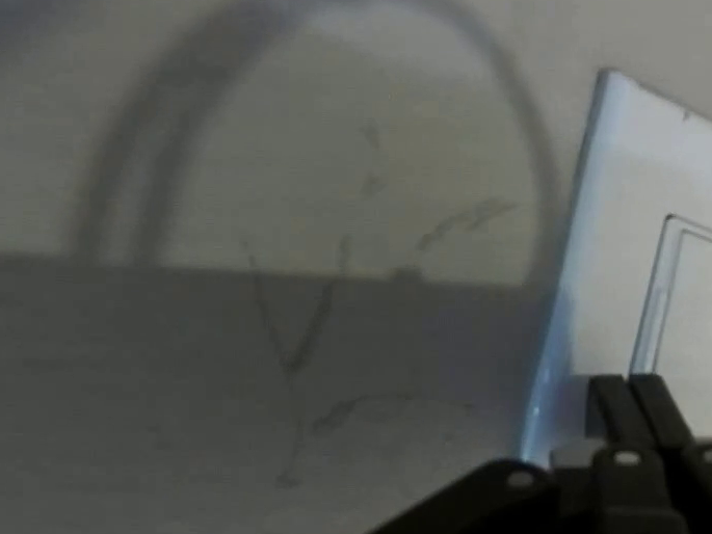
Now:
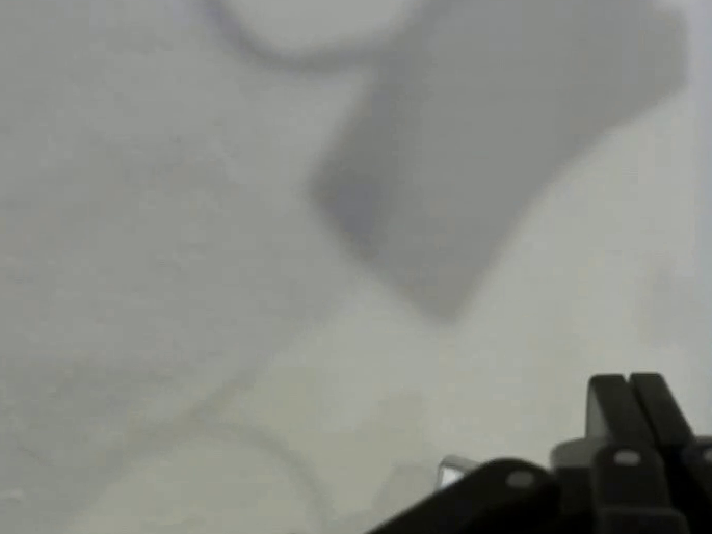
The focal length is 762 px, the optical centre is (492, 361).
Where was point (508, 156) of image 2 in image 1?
out of view
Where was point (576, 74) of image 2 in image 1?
out of view
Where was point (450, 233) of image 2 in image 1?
out of view
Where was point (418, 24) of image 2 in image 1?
out of view
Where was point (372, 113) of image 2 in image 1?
out of view
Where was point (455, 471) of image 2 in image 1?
[629, 81]
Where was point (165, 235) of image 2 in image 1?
out of view
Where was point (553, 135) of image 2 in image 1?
out of view
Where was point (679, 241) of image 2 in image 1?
out of view
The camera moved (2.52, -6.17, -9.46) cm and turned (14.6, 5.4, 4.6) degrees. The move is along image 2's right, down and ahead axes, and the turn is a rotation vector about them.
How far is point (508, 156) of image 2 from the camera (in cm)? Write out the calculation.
Same point in image 1: out of view, so can't triangulate
Depth by eye ≈ 33.0 cm
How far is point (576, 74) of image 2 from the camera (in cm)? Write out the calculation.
Same point in image 1: out of view, so can't triangulate
Depth by eye ≈ 36.1 cm
